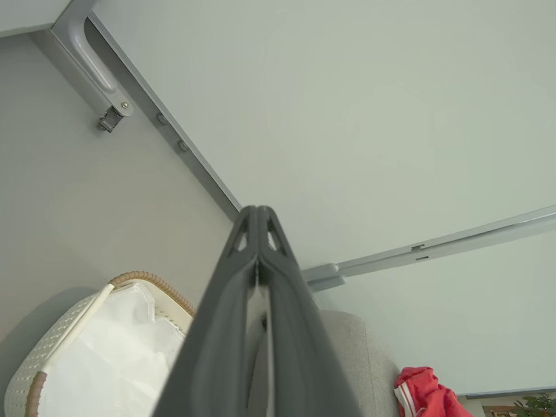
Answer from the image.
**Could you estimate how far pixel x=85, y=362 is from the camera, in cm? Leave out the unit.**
37.2

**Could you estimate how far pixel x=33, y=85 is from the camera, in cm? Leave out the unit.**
47.0

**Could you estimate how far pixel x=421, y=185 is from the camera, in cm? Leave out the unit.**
73.9

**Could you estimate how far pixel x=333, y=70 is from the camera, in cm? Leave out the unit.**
58.7

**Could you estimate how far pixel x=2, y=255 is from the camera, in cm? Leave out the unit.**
36.3

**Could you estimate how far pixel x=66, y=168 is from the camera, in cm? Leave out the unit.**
48.3

